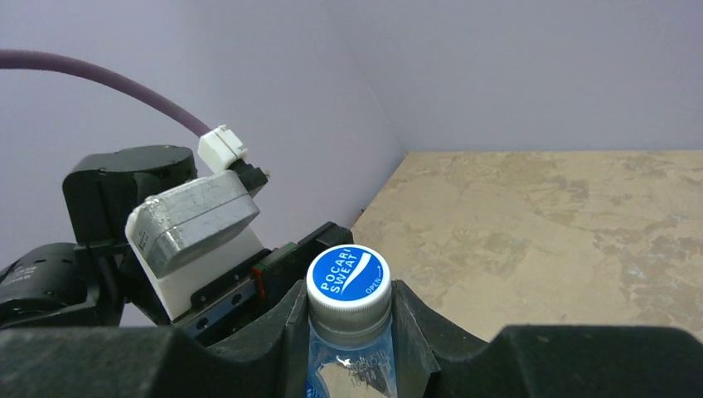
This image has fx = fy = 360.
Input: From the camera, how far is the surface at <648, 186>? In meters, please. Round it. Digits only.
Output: 0.53
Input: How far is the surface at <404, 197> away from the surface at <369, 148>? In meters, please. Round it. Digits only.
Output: 0.16
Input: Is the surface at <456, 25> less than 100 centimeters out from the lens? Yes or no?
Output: Yes.
